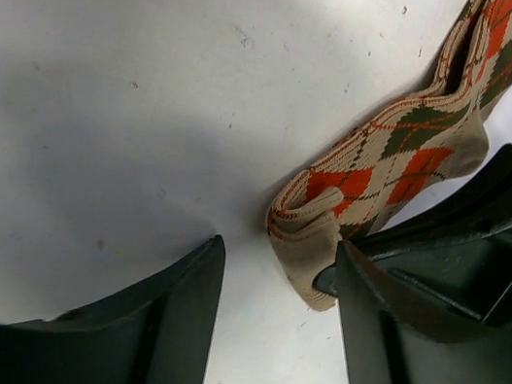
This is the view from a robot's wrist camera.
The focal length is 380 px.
Tell me the sideways offset of the knit relative to the end effector. Answer: About 7.2 centimetres right.
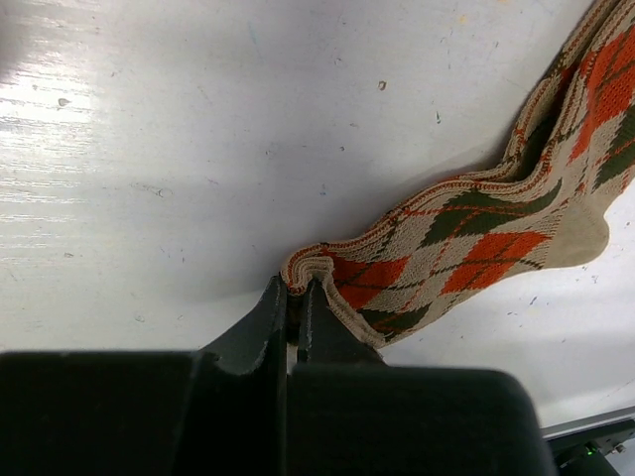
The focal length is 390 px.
Tell me the sideways offset of the knit relative to the end effector. Answer: About 7.4 centimetres right.
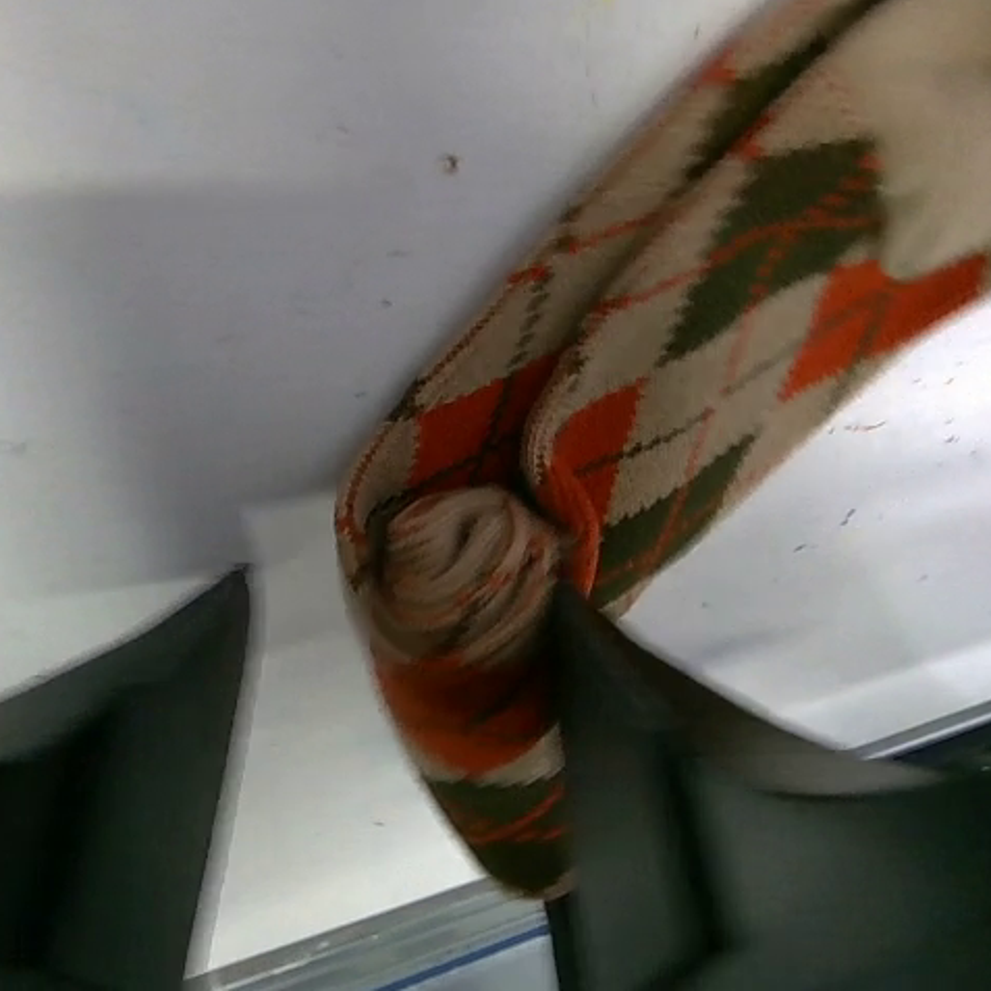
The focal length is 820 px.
Tell me the sideways offset of the knit relative to the end effector. Answer: About 7.5 centimetres right.
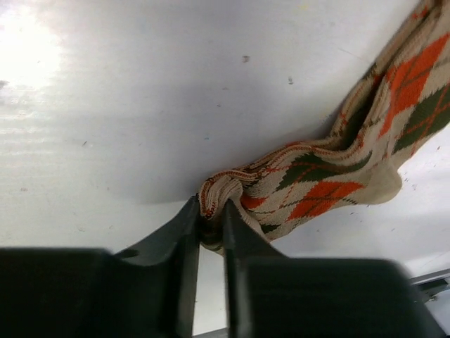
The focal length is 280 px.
Tell me the sideways offset of the knit relative to the end effector. Answer: About 9.8 centimetres right.
